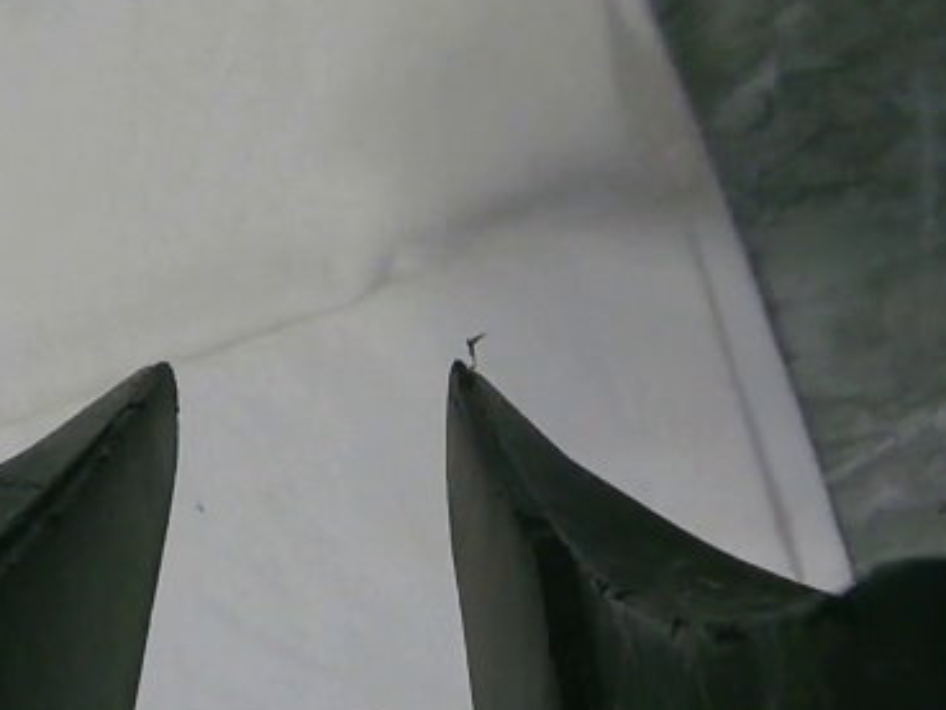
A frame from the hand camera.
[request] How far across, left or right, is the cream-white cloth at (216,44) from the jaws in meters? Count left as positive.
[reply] +0.019
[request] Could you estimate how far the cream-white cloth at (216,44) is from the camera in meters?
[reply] 0.189
